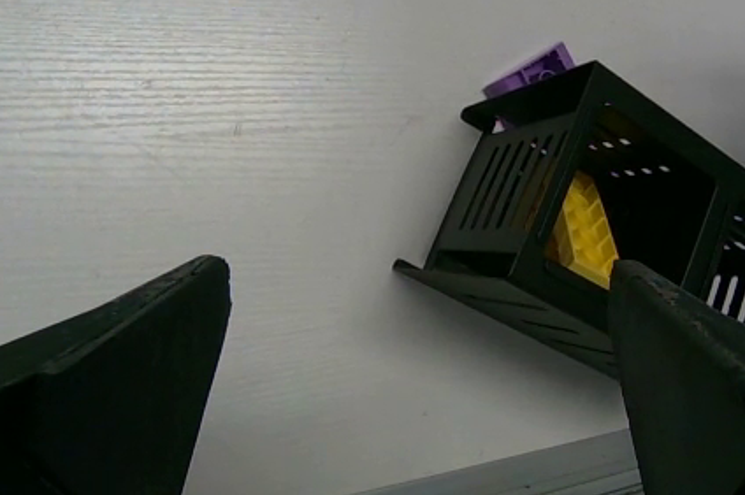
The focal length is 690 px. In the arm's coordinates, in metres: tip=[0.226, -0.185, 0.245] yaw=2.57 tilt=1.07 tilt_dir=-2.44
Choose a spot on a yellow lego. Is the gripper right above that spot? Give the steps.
Yellow lego: at (587, 251)
Spot straight below the gripper: (220, 273)
Error right in the image ≈ 0.150 m
Error up in the image ≈ 0.009 m
Image right, in the arm's axes = (cos(yaw), sin(yaw)) = (cos(2.57), sin(2.57)) = (-0.841, 0.541)
Image up, in the arm's axes = (-sin(yaw), cos(yaw)) = (-0.541, -0.841)
Move = error right × image right + error up × image up = 0.150 × (-0.841, 0.541) + 0.009 × (-0.541, -0.841) = (-0.131, 0.074) m
Target = tip + move = (0.226, -0.185) + (-0.131, 0.074) = (0.095, -0.111) m
Distance to move = √((-0.131)² + 0.074²) = 0.150 m
Lined up (within 0.02 m)? 0.150 ≥ 0.02, so no
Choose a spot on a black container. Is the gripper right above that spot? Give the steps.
Black container: at (689, 215)
Spot straight below the gripper: (220, 273)
Error right in the image ≈ 0.203 m
Error up in the image ≈ 0.028 m
Image right, in the arm's axes = (cos(yaw), sin(yaw)) = (cos(2.57), sin(2.57)) = (-0.841, 0.541)
Image up, in the arm's axes = (-sin(yaw), cos(yaw)) = (-0.541, -0.841)
Move = error right × image right + error up × image up = 0.203 × (-0.841, 0.541) + 0.028 × (-0.541, -0.841) = (-0.186, 0.086) m
Target = tip + move = (0.226, -0.185) + (-0.186, 0.086) = (0.040, -0.099) m
Distance to move = √((-0.186)² + 0.086²) = 0.205 m
Lined up (within 0.02 m)? 0.205 ≥ 0.02, so no
